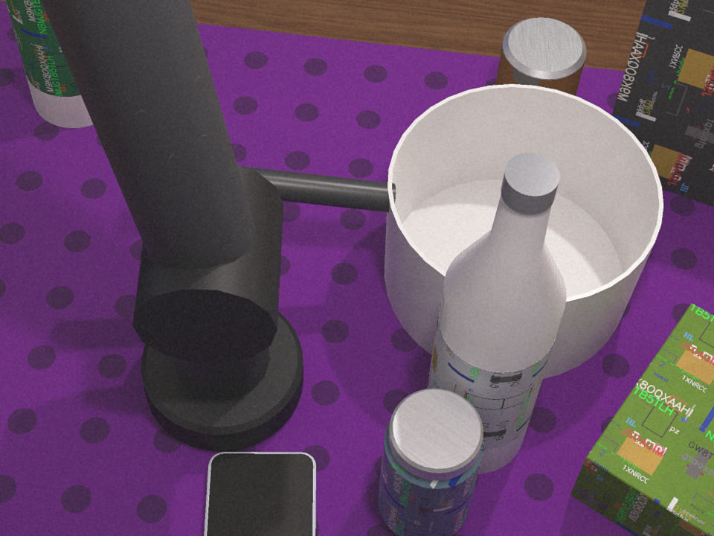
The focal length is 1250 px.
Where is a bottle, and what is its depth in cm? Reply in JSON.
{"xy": [503, 311], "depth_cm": 74.0}
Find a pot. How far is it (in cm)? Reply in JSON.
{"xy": [465, 195], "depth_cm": 104.2}
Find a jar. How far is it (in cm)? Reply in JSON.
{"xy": [430, 464], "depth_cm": 78.0}
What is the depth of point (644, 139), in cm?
101.9
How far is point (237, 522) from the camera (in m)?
0.871
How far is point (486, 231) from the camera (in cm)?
102.3
